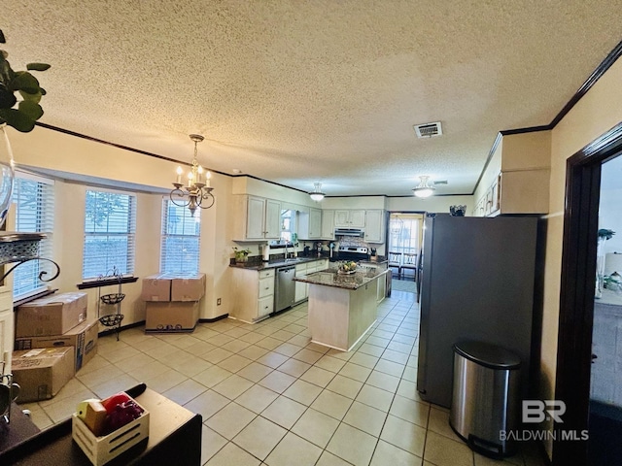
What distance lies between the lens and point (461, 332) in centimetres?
233

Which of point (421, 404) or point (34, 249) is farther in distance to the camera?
point (421, 404)

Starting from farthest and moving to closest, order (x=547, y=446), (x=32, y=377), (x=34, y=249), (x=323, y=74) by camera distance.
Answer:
1. (x=32, y=377)
2. (x=547, y=446)
3. (x=323, y=74)
4. (x=34, y=249)

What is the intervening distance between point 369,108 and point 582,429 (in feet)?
8.38

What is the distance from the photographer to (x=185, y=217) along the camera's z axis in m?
4.33

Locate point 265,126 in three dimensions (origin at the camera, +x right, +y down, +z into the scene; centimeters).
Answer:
(-41, -97, 234)

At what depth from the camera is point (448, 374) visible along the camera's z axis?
240cm

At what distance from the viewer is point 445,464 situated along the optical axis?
180cm

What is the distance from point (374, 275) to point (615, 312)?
8.17ft

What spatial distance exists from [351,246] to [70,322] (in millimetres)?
5529

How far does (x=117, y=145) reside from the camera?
304 cm

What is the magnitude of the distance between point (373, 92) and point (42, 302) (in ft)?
12.5

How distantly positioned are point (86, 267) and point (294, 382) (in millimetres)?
3249

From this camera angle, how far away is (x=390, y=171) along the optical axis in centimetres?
384

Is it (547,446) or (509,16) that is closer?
(509,16)

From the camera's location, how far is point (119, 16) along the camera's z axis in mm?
1160

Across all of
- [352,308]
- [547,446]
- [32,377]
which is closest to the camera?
[547,446]

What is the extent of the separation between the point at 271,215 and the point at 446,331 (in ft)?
12.0

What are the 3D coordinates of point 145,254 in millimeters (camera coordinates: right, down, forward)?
(-2675, 353, 4125)

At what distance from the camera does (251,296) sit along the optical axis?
14.5 feet

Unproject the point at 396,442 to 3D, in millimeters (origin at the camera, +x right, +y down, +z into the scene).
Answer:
(658, 1620, 1977)

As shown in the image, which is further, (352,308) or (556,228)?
(352,308)

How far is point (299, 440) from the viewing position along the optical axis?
77.0 inches
